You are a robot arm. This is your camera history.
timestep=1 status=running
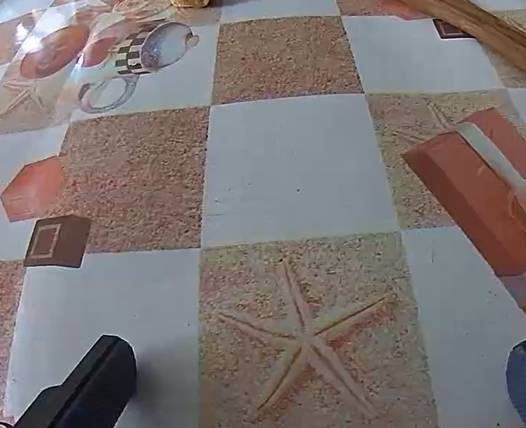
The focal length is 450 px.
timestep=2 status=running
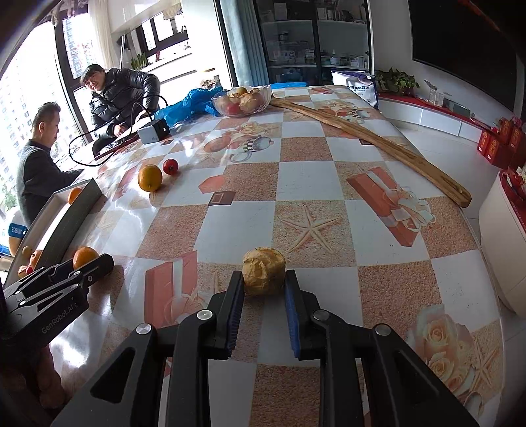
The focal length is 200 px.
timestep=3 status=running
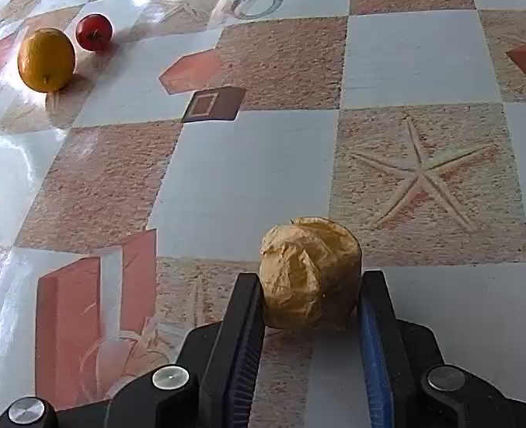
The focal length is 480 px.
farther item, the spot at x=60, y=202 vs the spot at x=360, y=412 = the spot at x=60, y=202
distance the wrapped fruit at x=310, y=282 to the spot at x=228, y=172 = 7.6 cm
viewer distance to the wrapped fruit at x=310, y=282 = 10.5 cm
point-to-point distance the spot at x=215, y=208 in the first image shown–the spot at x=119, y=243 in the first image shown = 3.4 cm
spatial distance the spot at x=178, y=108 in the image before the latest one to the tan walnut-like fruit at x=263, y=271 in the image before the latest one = 46.3 cm
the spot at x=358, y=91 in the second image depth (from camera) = 118.7 cm
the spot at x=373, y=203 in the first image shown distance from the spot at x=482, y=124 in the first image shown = 6.1 cm
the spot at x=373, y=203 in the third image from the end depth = 14.1 cm
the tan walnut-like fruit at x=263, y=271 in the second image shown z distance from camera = 10.5 cm
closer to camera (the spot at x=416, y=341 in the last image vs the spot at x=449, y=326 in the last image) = the spot at x=416, y=341 in the last image
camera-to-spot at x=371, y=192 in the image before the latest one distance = 17.2 cm
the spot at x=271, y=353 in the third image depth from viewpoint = 12.8 cm
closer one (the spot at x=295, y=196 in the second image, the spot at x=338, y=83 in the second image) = the spot at x=295, y=196 in the second image
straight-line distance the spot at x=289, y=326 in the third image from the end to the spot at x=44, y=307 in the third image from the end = 7.8 cm
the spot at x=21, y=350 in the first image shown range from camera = 12.2 cm
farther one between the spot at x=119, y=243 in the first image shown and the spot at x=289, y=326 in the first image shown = the spot at x=119, y=243 in the first image shown
